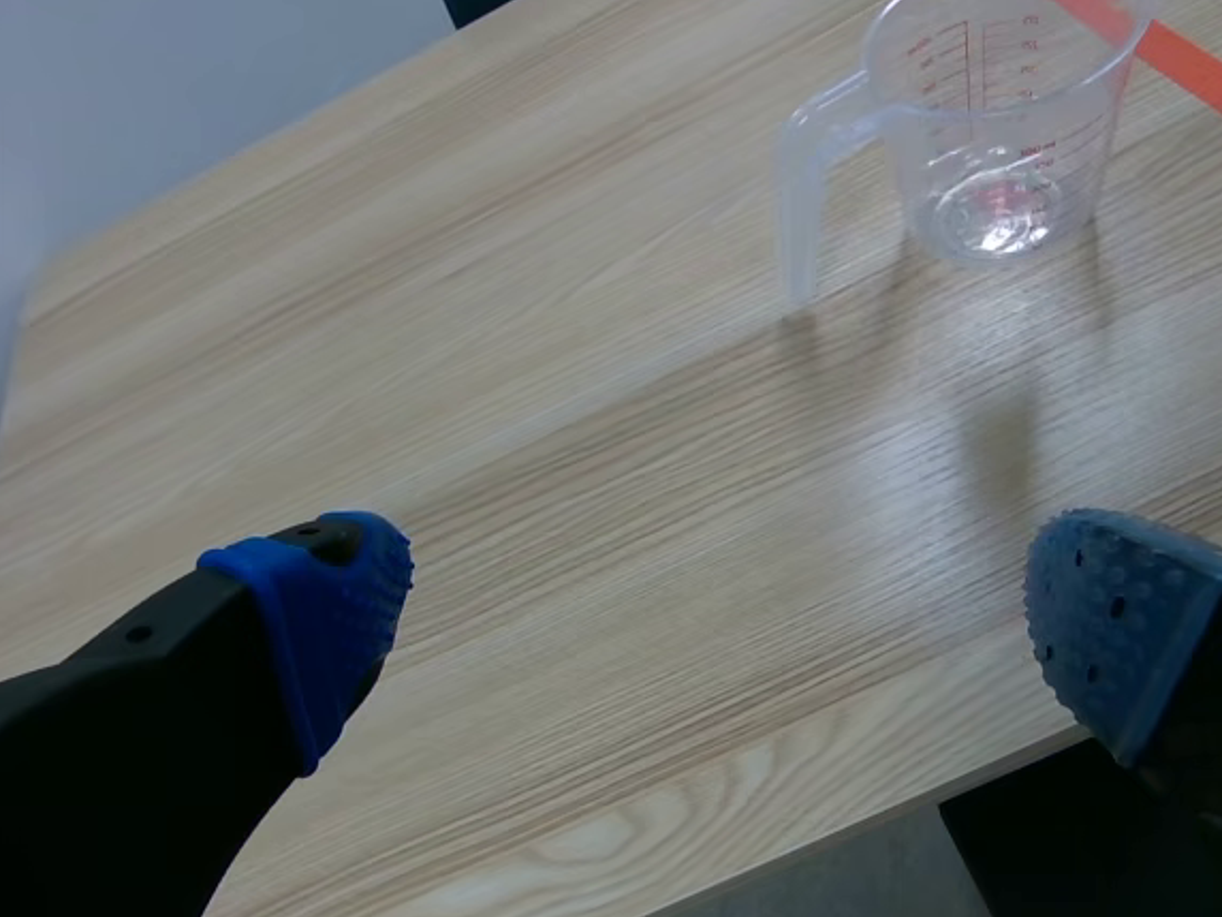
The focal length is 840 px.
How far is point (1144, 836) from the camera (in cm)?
44.3
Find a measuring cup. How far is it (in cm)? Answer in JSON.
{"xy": [990, 86], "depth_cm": 33.8}
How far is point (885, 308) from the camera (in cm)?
34.8
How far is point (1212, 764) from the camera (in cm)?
8.1
